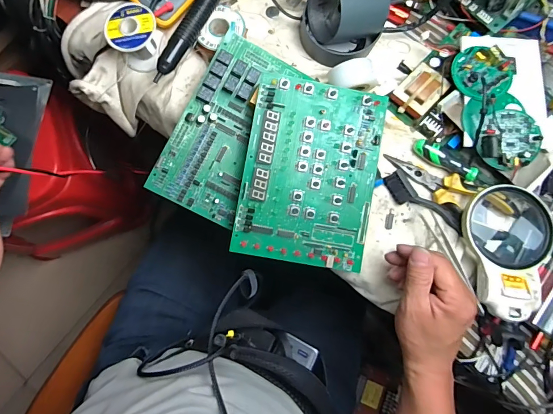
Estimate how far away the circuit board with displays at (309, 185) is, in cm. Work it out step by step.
Edges: (325, 84), (293, 262)
Physical size ≈ 21.9 cm
Apparent size = √((325 - 293)² + (262 - 84)²) = 181 px
Focal length ≈ 370 px
Depth = focal length · physical size / apparent size = 370 · 21.9 / 181 = 44.8 cm
